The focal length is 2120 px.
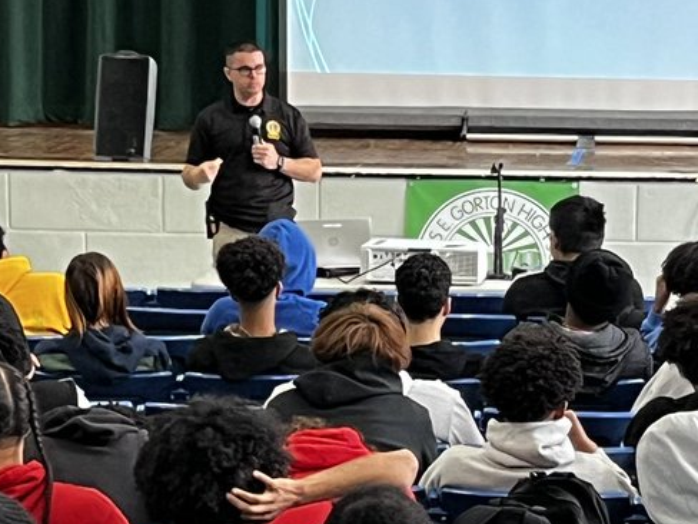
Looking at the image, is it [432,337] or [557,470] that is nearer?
[557,470]

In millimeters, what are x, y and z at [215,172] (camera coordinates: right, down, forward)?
(-541, -364, 8684)

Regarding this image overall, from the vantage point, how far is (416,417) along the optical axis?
16.3ft

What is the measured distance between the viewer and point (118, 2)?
1294cm

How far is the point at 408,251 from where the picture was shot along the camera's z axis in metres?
9.30

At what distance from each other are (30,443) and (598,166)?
22.7 ft

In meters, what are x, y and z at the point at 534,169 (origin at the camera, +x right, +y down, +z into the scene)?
(0.93, -0.46, 10.56)

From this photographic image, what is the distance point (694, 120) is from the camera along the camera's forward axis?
11.7 metres

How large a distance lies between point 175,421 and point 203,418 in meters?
0.05

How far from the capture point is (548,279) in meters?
7.18

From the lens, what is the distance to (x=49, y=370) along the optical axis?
5952mm

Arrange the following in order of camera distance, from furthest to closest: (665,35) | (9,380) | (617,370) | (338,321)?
(665,35) → (617,370) → (338,321) → (9,380)

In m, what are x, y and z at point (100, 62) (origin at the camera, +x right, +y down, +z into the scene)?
(-1.31, -1.06, 11.39)

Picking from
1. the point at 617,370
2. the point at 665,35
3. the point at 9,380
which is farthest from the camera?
the point at 665,35

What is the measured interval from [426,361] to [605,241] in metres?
4.68

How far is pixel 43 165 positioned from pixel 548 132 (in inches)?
111

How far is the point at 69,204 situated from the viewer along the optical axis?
35.7 ft

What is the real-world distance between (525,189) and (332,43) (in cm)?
226

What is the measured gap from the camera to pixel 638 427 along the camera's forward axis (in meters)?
4.77

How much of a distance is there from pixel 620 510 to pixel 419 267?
1.43 m

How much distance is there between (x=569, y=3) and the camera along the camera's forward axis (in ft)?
39.0

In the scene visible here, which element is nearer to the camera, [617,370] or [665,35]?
[617,370]

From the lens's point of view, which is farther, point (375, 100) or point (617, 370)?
point (375, 100)
